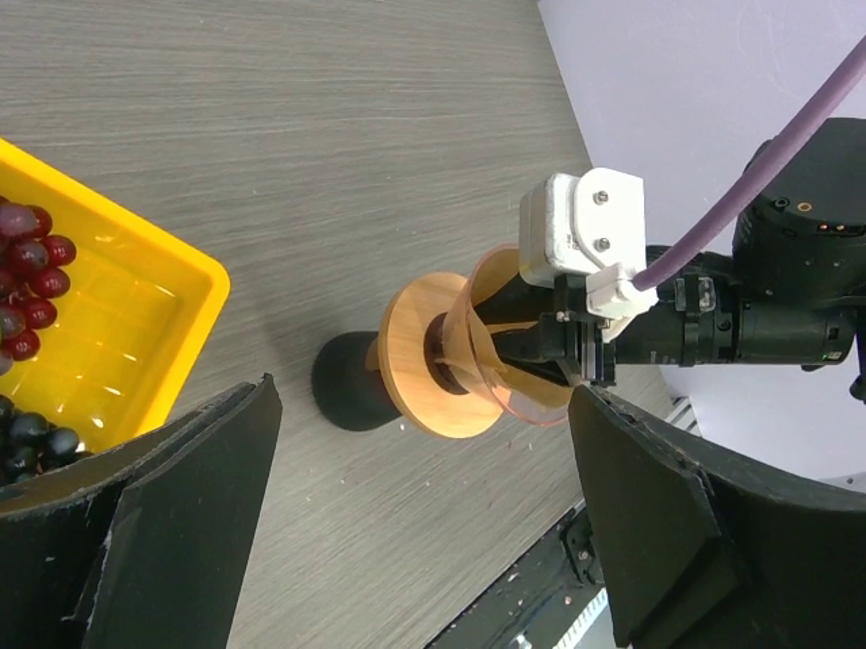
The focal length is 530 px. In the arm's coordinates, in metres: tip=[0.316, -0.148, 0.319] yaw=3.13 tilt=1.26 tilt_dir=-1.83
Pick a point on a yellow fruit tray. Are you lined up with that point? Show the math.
Yellow fruit tray: at (140, 310)
Where the gripper would land, going straight down: (161, 450)
Gap right in the picture ≈ -0.029 m
Gap up in the picture ≈ 0.098 m
Picture right, in the arm's axes = (cos(yaw), sin(yaw)) = (cos(3.13), sin(3.13)) = (-1.000, 0.012)
Picture up, in the arm's axes = (-sin(yaw), cos(yaw)) = (-0.012, -1.000)
Move = gap right × picture right + gap up × picture up = -0.029 × (-1.000, 0.012) + 0.098 × (-0.012, -1.000) = (0.028, -0.098) m
Target = tip + move = (0.316, -0.148) + (0.028, -0.098) = (0.344, -0.246) m
Length of the move = √(0.028² + (-0.098)²) = 0.102 m
Lined up (within 0.02 m)? 0.102 ≥ 0.02, so no
